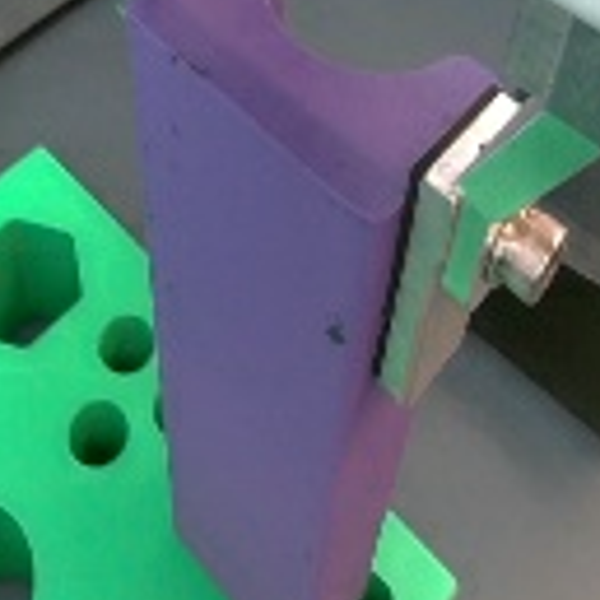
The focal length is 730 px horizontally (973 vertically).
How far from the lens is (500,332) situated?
0.34 m

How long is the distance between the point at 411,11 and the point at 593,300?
0.23 m

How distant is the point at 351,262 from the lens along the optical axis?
0.364 feet

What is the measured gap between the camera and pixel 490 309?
13.29 inches

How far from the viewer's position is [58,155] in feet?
1.28

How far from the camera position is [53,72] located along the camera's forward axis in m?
0.42

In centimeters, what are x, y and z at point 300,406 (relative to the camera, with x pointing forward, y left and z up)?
(14.2, 0.0, -1.6)

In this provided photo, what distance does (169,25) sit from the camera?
12.7cm

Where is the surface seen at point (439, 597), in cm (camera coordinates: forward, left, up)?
(23.2, -4.4, -7.2)

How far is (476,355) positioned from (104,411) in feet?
0.57

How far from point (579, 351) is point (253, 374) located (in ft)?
0.68

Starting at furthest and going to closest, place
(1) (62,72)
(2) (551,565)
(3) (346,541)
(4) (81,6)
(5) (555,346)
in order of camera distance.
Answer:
(4) (81,6), (1) (62,72), (5) (555,346), (2) (551,565), (3) (346,541)

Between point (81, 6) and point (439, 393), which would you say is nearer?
point (439, 393)

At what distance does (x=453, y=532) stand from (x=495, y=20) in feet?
0.91

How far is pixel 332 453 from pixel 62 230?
0.619ft

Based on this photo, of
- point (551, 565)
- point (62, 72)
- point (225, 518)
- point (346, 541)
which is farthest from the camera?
point (62, 72)

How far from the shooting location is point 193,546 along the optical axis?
226 mm

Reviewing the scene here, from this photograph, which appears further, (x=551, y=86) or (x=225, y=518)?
(x=225, y=518)

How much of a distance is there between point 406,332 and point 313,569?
68 millimetres

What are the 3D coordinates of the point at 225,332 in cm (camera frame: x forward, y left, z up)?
(14.9, 1.5, -0.5)

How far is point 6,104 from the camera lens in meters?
0.41

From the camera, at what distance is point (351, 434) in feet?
0.46

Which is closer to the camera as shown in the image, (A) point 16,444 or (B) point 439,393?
(A) point 16,444
